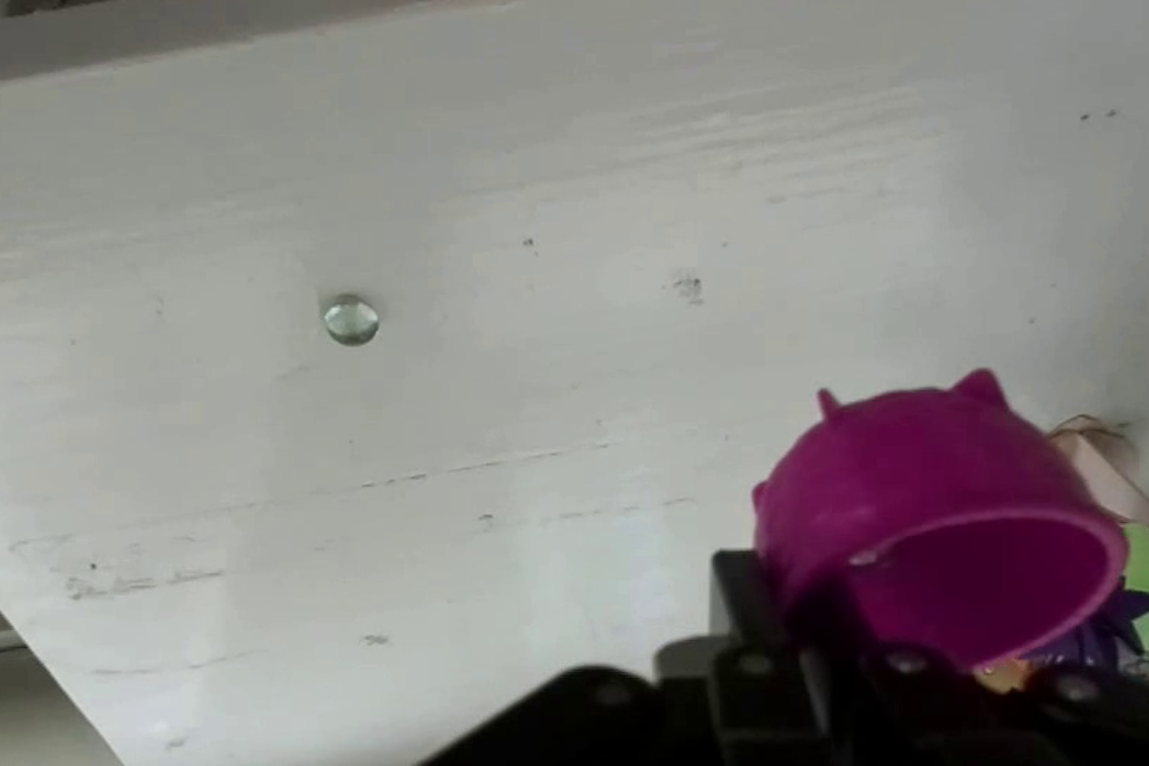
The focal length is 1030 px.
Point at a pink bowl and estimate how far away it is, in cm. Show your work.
Position in the image: (916, 465)
Edges: (755, 551), (1097, 503)
Apparent size = √((1097 - 755)² + (551 - 503)²) = 345 px
Actual size ≈ 5.1 cm
Depth = focal length · actual size / apparent size = 1030 · 5.1 / 345 = 15.2 cm
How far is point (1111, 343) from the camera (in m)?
0.421
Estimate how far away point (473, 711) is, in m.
0.542
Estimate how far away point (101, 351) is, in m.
0.376
